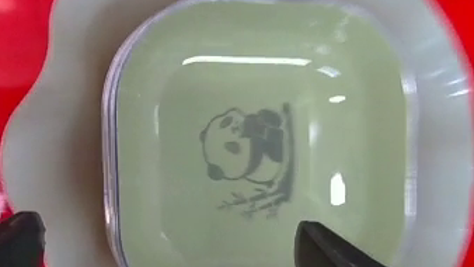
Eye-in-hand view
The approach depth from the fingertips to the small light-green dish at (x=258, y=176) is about 10 cm.
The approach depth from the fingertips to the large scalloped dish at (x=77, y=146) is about 7 cm.
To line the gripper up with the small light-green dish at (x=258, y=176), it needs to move 4 cm right.
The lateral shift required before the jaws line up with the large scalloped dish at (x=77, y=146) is 4 cm left.
